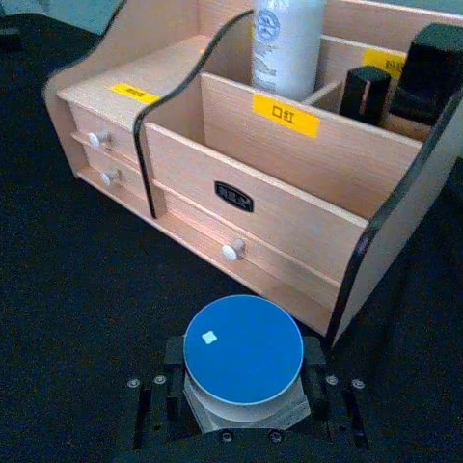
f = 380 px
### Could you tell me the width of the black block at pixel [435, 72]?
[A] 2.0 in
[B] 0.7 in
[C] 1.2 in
C

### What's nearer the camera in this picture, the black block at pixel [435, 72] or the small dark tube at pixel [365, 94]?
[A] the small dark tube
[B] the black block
B

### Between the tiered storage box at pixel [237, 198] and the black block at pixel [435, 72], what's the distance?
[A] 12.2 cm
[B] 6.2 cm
A

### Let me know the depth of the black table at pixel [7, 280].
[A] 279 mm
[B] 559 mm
A

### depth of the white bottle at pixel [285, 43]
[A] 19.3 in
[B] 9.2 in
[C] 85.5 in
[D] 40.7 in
B

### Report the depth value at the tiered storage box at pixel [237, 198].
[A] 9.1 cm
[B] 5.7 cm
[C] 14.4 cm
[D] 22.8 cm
D

